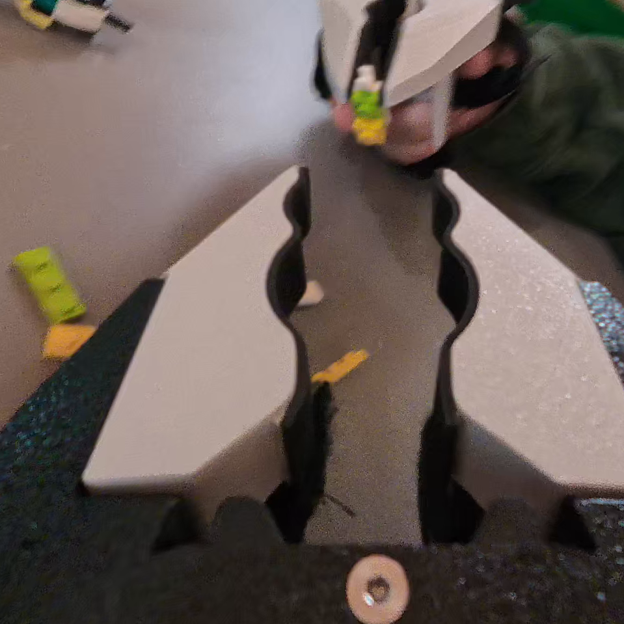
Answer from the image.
Question: Give the depth of the grey table seen at x=152, y=142 relative to the camera. Tell me briefly.
Answer: 204 mm from the camera.

Question: For this image, determine the depth of the lime plate seen at x=47, y=284. Tell me briefly.
Answer: 156 mm, roughly.

Question: Could you estimate how far the spot at pixel x=13, y=47 is from the camera? Tell me briefly.
Answer: Roughly 196 mm.

